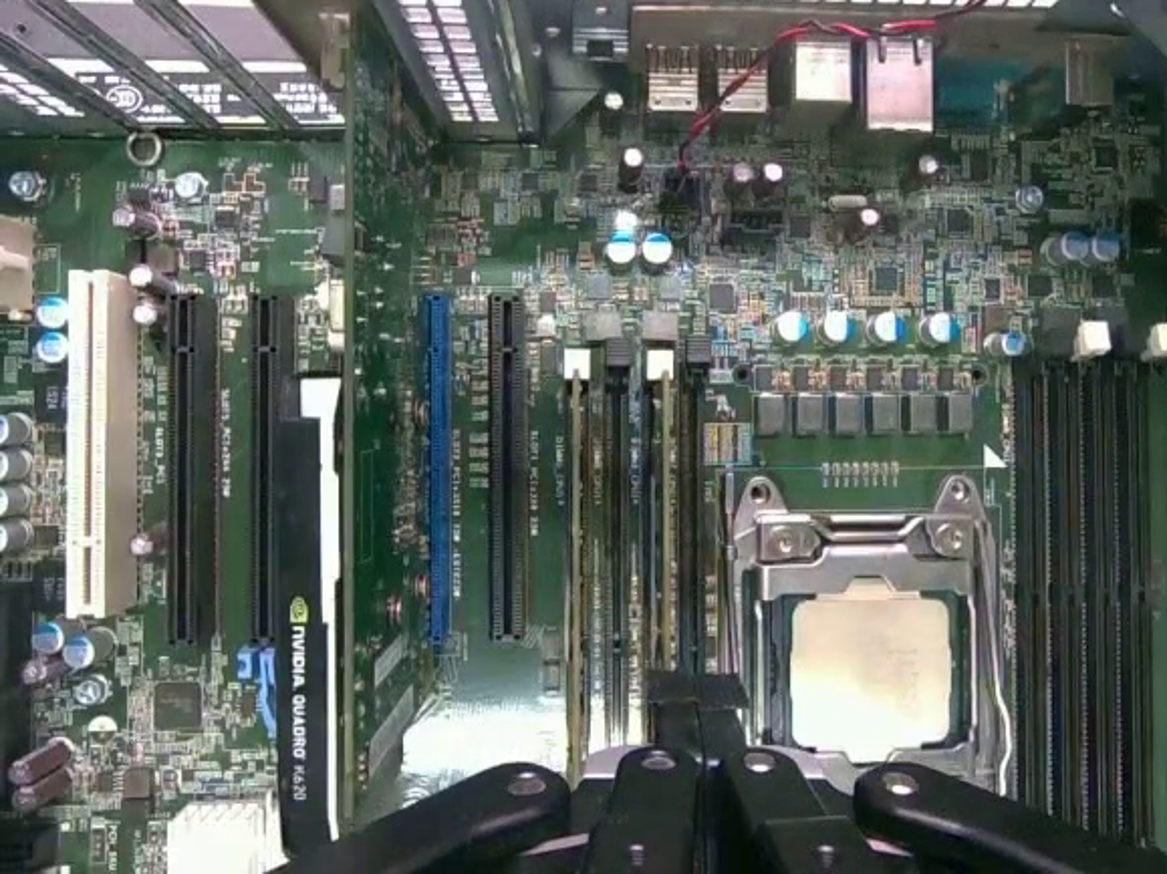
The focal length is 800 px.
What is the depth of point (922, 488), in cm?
22.0
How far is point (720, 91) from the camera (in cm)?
20.5
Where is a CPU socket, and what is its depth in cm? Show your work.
Position in the image: (871, 663)
Endpoints: (741, 638), (998, 627)
Span in the image = sqrt((998 - 741)^2 + (638 - 627)^2) = 257 px
Real span ≈ 7.1 cm
Depth = focal length * real span / span in the image = 800 * 7.1 / 257 = 22.1 cm
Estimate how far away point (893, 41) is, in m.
0.192
